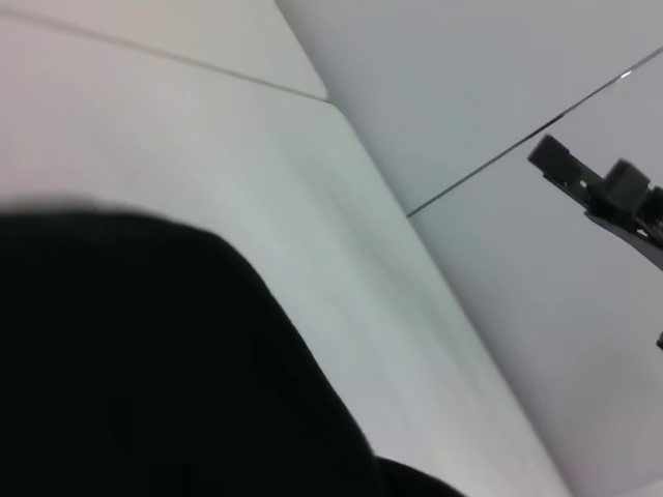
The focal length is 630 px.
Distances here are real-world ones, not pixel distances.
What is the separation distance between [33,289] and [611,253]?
0.573 metres

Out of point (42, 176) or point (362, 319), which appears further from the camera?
point (362, 319)

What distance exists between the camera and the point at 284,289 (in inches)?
16.73

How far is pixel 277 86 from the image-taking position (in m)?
0.631

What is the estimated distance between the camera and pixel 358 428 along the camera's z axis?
1.311ft

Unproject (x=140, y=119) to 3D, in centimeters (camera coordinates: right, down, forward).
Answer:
(-11.3, -8.2, 39.1)

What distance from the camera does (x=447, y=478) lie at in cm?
47.5

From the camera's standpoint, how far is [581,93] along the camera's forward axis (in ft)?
2.095

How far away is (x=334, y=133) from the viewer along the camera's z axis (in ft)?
2.312

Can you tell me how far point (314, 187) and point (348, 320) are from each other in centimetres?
14.5

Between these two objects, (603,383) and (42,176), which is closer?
(42,176)

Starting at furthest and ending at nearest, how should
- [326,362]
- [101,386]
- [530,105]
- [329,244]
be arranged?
1. [530,105]
2. [329,244]
3. [326,362]
4. [101,386]

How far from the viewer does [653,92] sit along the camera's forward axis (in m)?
0.614

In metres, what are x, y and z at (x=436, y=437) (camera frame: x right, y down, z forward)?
(0.088, 0.147, 0.500)

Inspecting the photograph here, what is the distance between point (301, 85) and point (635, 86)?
336mm

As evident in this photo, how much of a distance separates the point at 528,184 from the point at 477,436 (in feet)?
0.883

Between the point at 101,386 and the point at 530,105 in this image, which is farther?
the point at 530,105

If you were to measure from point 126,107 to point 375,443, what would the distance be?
0.868 ft

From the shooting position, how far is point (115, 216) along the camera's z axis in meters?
0.317

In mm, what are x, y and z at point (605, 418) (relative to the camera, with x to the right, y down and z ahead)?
(297, 177, 675)

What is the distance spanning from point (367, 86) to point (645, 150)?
0.979 ft

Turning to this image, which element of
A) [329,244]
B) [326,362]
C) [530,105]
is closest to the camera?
[326,362]

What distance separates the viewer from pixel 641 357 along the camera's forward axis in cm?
65.5
